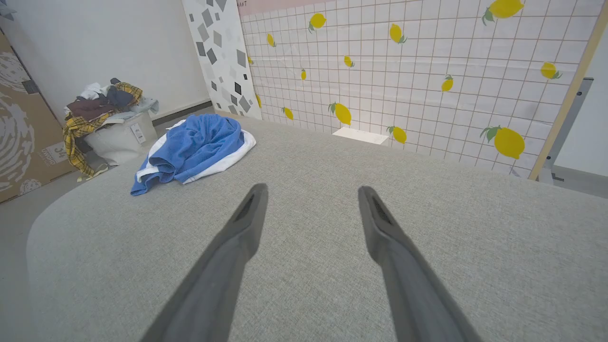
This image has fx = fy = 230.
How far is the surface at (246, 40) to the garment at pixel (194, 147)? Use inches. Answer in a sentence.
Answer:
The distance of the surface at (246, 40) from the garment at pixel (194, 147) is about 37.9 inches.
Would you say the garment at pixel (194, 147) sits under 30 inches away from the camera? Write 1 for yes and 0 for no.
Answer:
1
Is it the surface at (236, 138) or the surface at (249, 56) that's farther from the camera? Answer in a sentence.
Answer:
Of the surface at (236, 138) and the surface at (249, 56), the one sitting further away is the surface at (249, 56).
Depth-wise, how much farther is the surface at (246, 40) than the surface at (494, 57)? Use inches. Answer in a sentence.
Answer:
Behind the surface at (494, 57), at a greater camera distance, sits the surface at (246, 40), by 21.5 inches.
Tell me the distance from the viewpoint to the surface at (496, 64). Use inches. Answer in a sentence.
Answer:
Along the camera's viewing axis, the surface at (496, 64) is 24.2 inches out.
